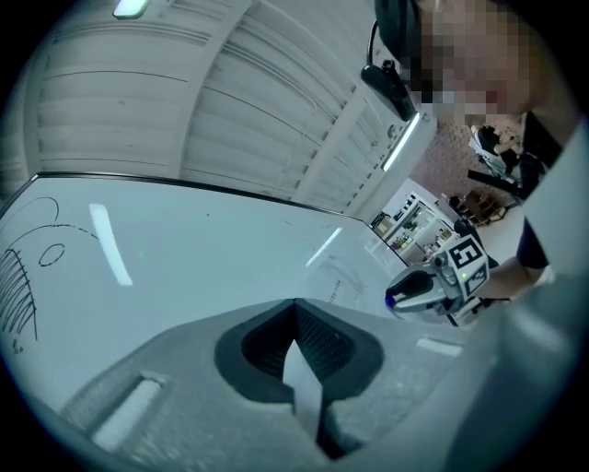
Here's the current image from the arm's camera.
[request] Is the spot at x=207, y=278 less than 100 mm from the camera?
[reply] nope
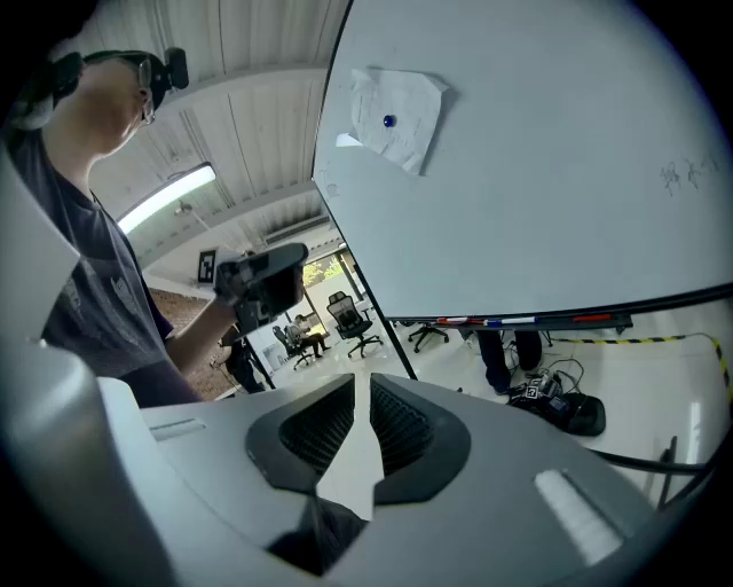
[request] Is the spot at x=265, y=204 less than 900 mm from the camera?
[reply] nope
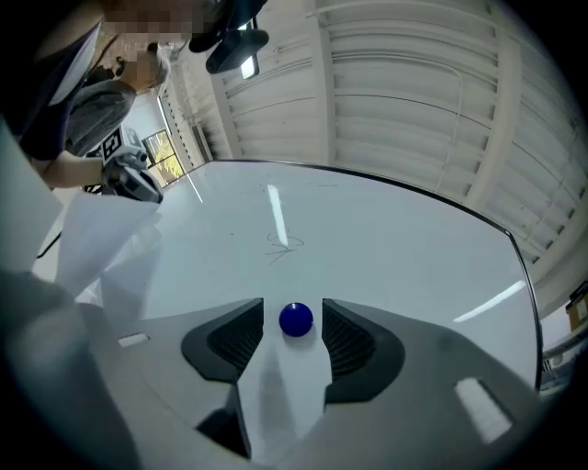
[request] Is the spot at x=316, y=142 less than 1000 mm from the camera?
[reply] nope
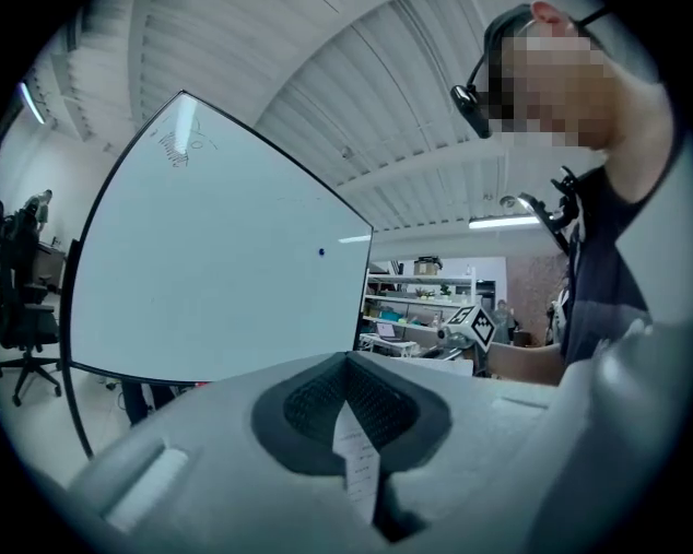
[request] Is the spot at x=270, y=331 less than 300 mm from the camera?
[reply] nope
